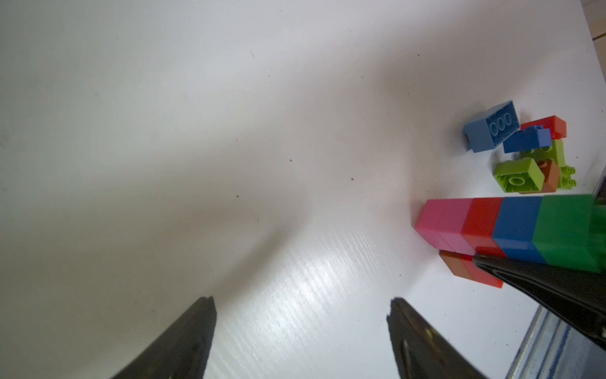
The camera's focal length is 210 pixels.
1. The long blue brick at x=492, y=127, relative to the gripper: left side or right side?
Right
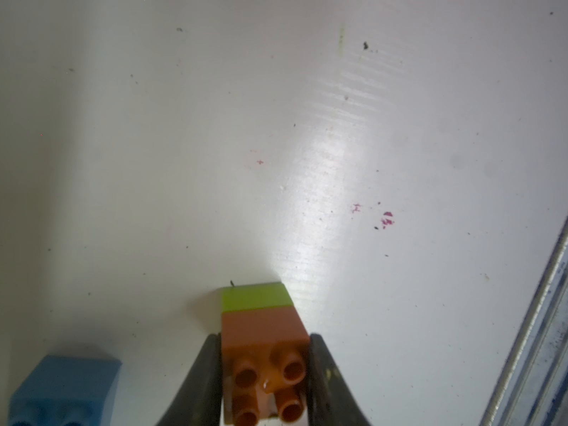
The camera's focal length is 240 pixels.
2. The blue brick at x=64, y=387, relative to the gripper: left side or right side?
Left
